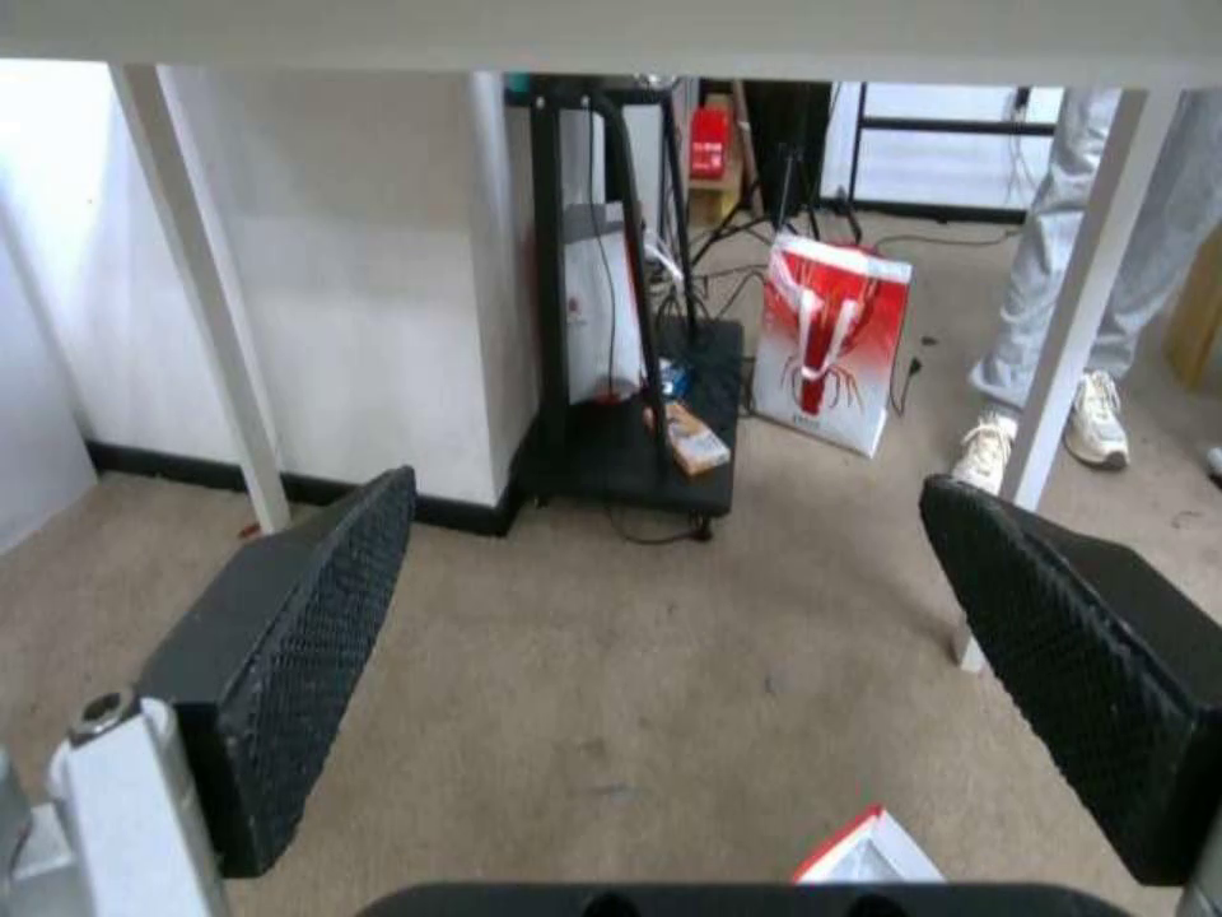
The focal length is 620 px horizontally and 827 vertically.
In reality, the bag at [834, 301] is 0.28 m wide.
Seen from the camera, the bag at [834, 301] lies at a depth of 1.26 m.
